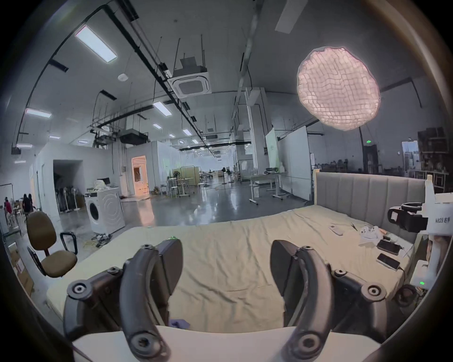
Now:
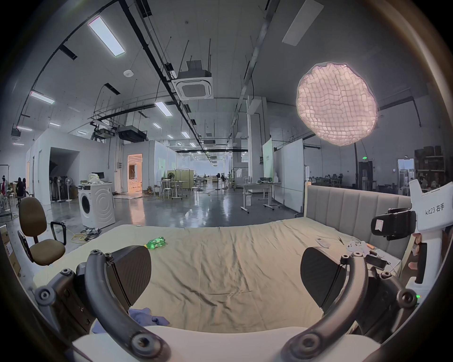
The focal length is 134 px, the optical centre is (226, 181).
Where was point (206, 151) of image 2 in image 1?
[209, 147]
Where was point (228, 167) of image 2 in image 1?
[232, 160]
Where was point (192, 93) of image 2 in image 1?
[189, 90]
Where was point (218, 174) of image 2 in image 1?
[223, 169]
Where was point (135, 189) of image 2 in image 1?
[141, 191]
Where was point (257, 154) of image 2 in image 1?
[260, 145]
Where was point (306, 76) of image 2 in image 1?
[305, 62]
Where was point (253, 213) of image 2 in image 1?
[262, 205]
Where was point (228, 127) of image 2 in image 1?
[229, 121]
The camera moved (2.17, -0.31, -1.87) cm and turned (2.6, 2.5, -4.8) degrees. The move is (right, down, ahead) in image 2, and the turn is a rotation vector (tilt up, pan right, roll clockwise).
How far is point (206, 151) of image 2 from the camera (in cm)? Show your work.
Same point in image 1: (209, 147)
Lens distortion: small
Corrected for the turn = (209, 147) rotated by (-2.6, -2.5, 4.8) degrees = (206, 152)
Disparity in y = 152 - 151 = 1 px, too small to triangulate
Estimated depth ≈ 783.9 cm
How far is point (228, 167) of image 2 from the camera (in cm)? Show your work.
Same point in image 1: (232, 160)
Lens distortion: small
Corrected for the turn = (232, 160) rotated by (-2.6, -2.5, 4.8) degrees = (228, 167)
Disparity in x = 228 - 228 = 0 px, too small to triangulate
Estimated depth ≈ 808.1 cm
